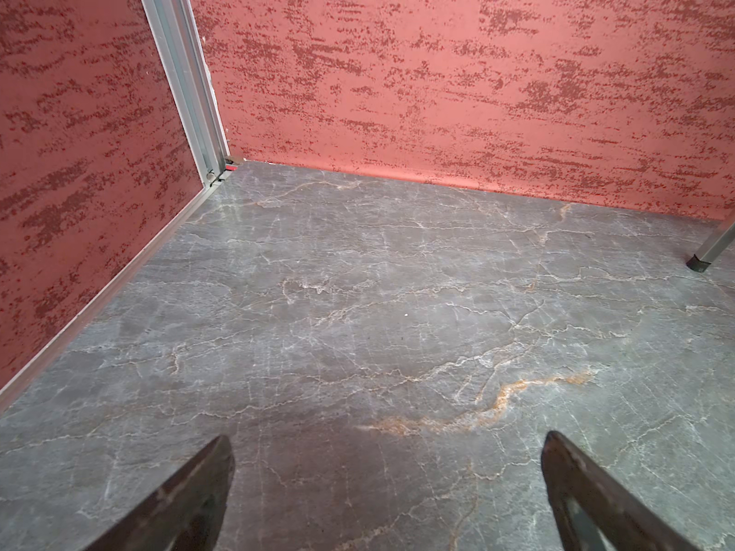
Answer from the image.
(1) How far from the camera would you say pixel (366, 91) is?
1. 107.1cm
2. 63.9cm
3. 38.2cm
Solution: 3
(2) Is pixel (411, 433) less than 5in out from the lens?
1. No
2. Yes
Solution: 1
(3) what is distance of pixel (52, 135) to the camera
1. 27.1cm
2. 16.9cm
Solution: 1
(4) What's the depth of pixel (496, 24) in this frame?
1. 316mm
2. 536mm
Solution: 1
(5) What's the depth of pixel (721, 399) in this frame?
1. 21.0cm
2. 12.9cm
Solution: 1
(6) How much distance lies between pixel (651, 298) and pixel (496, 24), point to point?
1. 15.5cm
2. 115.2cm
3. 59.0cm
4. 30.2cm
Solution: 4
